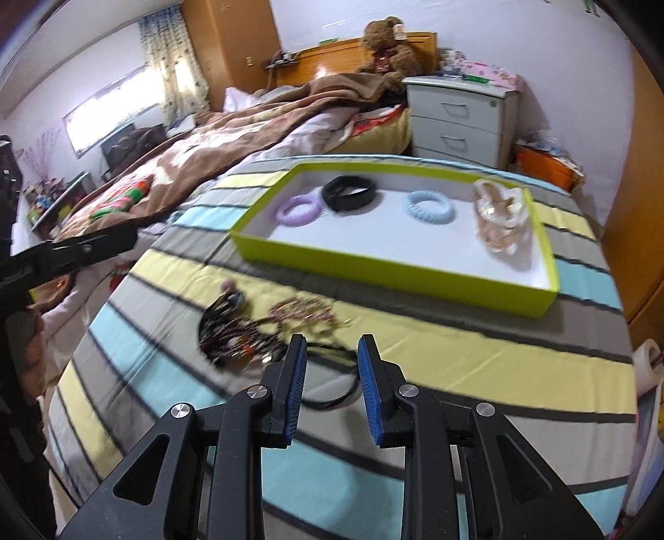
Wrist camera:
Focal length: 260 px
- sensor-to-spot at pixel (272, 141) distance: 73.3 cm
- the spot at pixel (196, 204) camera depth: 37.2 cm
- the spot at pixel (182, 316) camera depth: 20.9 cm
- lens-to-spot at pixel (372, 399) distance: 7.7 cm
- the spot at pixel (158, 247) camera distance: 30.5 cm
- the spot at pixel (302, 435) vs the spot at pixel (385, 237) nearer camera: the spot at pixel (302, 435)
